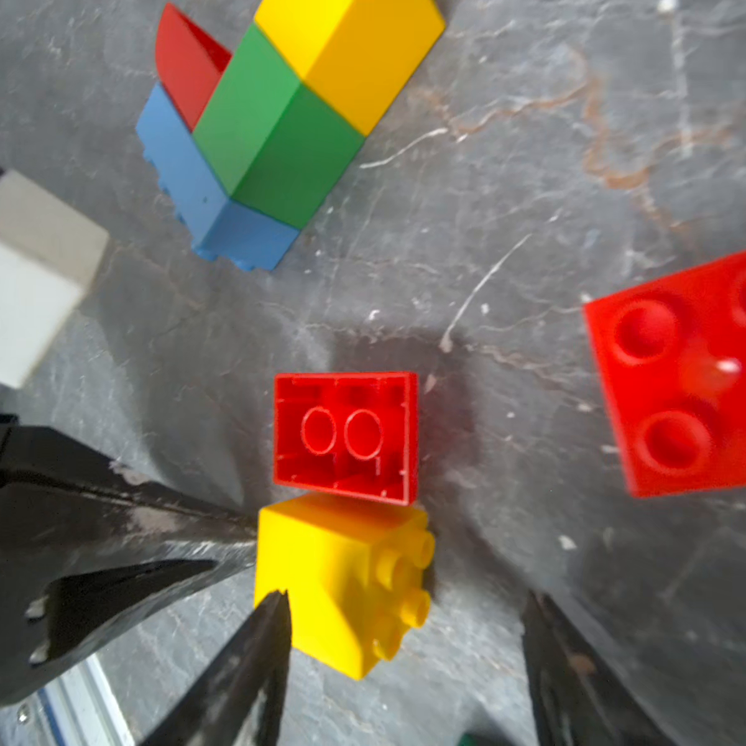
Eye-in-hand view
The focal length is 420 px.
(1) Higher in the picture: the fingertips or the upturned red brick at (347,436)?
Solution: the upturned red brick at (347,436)
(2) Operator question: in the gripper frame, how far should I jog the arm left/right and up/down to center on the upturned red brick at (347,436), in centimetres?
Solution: left by 1.9 centimetres, up by 2.2 centimetres
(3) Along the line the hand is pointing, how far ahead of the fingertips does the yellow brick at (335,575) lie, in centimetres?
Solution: 0.9 centimetres
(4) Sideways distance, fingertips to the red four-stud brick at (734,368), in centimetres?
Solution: right by 4.6 centimetres
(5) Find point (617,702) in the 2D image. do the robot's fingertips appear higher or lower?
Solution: higher
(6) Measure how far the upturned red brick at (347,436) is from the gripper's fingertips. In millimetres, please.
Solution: 44 millimetres
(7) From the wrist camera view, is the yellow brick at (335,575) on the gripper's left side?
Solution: yes
